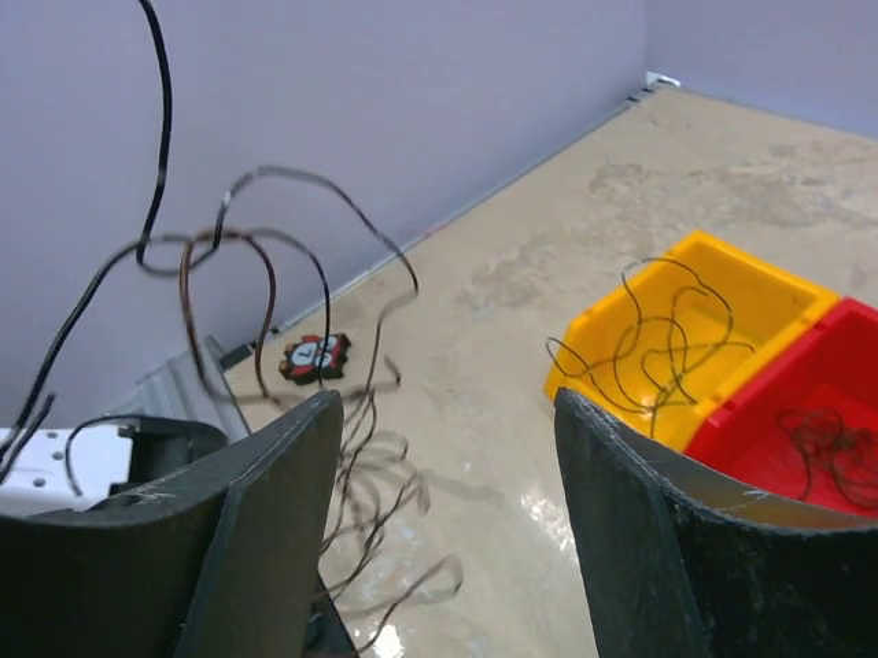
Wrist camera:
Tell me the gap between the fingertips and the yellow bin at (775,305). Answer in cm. 36.1 cm from the fingertips.
